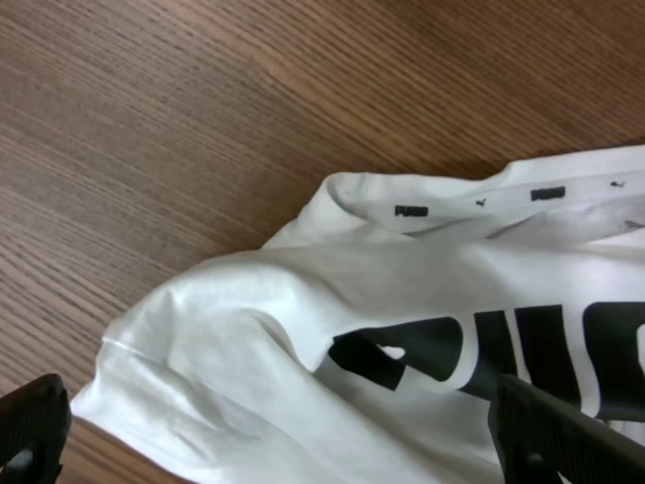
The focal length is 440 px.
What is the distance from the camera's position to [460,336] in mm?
180

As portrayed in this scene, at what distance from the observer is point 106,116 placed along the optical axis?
0.590 feet

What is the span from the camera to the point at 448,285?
0.187m

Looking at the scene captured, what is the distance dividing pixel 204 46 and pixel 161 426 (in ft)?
0.538

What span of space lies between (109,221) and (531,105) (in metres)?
0.188

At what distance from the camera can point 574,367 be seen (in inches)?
7.33

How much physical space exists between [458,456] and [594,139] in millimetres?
148

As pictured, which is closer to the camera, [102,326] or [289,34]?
[289,34]

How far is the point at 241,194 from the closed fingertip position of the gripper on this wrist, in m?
0.114

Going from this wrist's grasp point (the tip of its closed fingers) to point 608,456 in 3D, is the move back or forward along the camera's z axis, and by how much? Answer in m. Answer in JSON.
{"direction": "back", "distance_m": 0.028}

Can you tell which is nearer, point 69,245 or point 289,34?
point 289,34

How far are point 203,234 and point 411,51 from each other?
117mm

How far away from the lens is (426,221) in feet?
0.624

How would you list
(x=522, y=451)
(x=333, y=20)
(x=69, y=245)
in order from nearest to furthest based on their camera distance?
(x=522, y=451), (x=333, y=20), (x=69, y=245)

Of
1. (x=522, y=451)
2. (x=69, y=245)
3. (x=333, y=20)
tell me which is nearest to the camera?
(x=522, y=451)

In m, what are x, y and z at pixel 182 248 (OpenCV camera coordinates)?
(-0.065, 0.003, 0.198)

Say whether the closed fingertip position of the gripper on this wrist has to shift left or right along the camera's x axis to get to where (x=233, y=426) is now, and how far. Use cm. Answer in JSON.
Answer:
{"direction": "left", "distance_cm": 3.0}

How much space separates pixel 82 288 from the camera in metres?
0.202

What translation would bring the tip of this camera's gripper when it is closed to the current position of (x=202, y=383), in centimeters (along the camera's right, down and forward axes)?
(-4.3, 2.8, 9.2)

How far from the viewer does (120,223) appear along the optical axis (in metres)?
0.194

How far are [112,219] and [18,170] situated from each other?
0.156ft

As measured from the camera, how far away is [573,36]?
17.7cm

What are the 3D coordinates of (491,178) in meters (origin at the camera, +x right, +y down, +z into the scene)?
(0.069, -0.026, 0.187)

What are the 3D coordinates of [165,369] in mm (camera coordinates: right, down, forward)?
(-69, 56, 185)

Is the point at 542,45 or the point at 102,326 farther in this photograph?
the point at 102,326

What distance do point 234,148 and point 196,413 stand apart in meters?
0.117

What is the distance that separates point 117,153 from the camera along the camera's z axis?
0.185 meters
